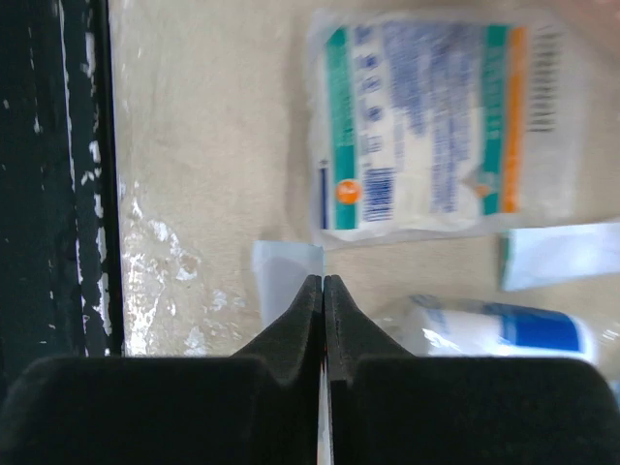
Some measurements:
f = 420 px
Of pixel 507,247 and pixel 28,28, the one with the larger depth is pixel 507,247.
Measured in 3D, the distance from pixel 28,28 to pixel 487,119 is 18.0 cm.
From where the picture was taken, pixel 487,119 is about 17.9 cm away.
